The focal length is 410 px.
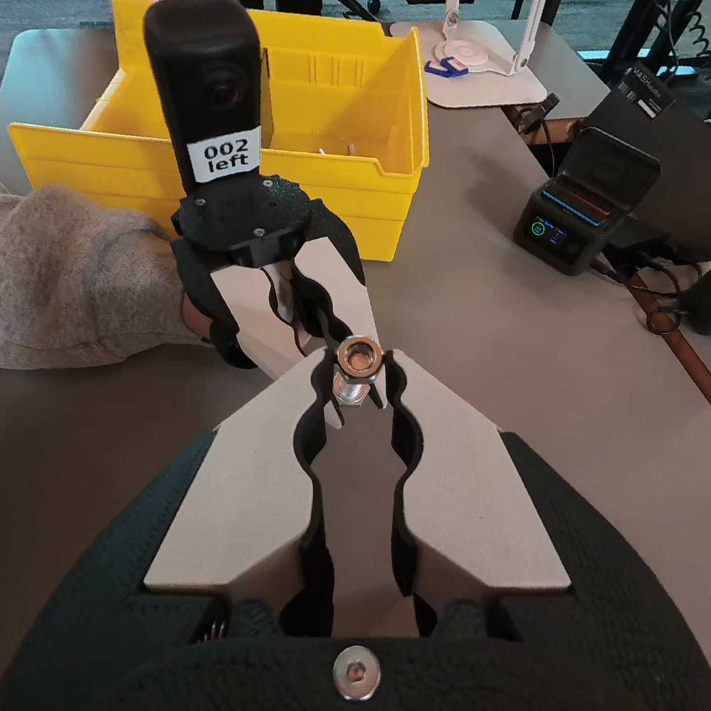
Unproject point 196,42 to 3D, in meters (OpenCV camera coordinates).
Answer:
(-0.062, -0.120, 0.172)

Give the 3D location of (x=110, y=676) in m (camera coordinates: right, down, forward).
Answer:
(-0.032, 0.042, 0.050)

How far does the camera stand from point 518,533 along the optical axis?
2.72 inches

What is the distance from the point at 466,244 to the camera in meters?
0.405

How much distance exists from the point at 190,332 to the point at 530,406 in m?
0.255

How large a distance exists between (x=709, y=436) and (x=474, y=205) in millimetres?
293

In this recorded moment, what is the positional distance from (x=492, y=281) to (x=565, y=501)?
33.0 centimetres

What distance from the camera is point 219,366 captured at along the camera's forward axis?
0.313 meters

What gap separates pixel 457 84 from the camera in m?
0.561

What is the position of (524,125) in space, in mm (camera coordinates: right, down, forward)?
(204, -272, 518)

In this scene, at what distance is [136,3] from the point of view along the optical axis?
402 millimetres

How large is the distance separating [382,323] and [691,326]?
0.911ft

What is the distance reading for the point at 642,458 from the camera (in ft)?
0.956

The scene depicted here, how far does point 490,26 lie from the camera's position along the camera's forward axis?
2.167 feet

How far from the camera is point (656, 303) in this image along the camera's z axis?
37.8 centimetres

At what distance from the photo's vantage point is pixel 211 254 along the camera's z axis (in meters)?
0.220
